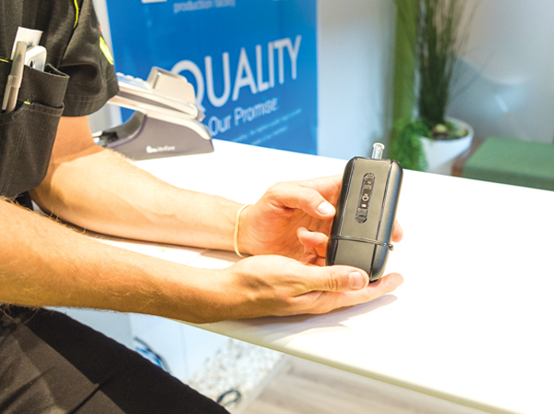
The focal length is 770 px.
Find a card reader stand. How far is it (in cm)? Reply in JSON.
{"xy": [157, 118], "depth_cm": 121.3}
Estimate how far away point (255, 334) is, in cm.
76.3
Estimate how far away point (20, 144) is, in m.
0.90
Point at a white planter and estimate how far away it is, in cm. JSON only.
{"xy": [446, 150], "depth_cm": 296.7}
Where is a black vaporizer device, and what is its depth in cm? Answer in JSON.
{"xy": [365, 213], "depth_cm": 79.0}
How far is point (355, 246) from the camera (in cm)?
77.8
